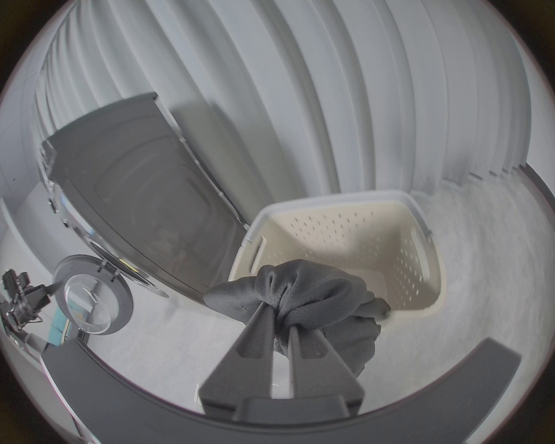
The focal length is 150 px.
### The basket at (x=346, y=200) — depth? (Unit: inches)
13 in

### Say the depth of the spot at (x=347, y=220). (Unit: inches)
15 in

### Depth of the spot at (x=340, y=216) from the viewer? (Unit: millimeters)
371 mm

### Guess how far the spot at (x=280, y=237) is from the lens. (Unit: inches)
18 in

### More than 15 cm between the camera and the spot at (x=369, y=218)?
Yes

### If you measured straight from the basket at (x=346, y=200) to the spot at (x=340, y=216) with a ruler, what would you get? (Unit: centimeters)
5 cm

